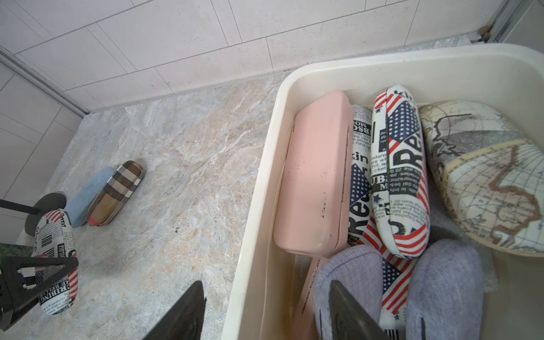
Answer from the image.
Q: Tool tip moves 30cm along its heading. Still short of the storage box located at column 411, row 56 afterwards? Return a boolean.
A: false
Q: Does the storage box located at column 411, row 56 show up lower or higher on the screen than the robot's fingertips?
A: higher
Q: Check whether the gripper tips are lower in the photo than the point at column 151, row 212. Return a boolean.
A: true
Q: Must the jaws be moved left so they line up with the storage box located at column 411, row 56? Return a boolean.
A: false
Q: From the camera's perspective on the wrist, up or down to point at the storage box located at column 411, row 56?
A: up
